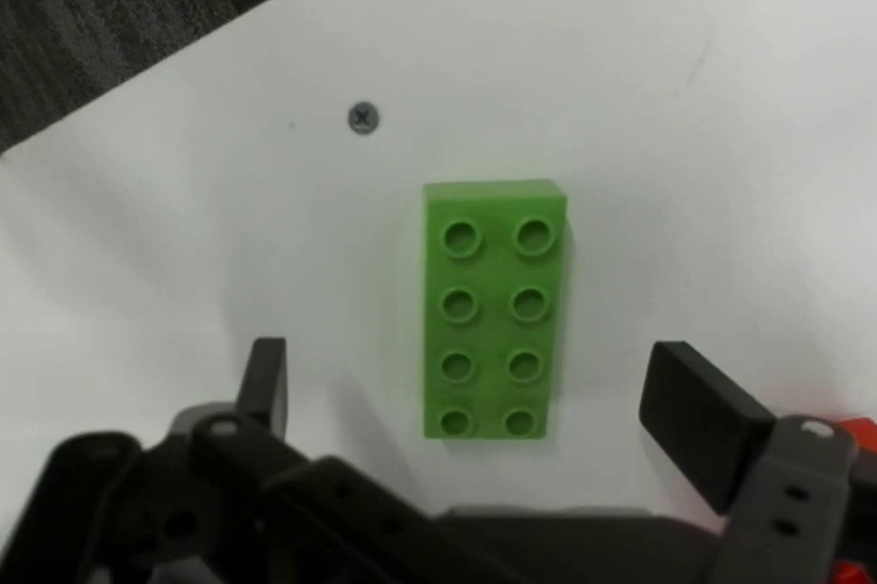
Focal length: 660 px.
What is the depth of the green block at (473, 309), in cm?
16.1
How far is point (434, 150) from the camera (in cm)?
16.6
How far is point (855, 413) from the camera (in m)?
0.18
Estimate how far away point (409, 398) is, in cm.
19.2
